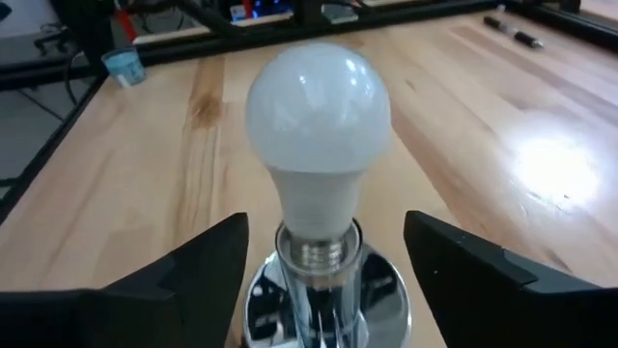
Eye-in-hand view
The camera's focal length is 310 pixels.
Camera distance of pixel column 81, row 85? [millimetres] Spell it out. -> Five hundred millimetres.
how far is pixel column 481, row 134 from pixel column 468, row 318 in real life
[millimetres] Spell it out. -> Two hundred seventy-seven millimetres.
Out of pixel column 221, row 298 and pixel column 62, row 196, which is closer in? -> Pixel column 221, row 298.
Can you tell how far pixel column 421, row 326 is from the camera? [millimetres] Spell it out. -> One hundred eighty-two millimetres.
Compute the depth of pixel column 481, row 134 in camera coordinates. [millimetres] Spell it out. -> Three hundred six millimetres.
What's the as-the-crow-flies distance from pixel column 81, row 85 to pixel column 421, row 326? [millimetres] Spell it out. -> Five hundred eighty-three millimetres.
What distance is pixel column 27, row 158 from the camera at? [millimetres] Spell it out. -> Three hundred fifty-eight millimetres.
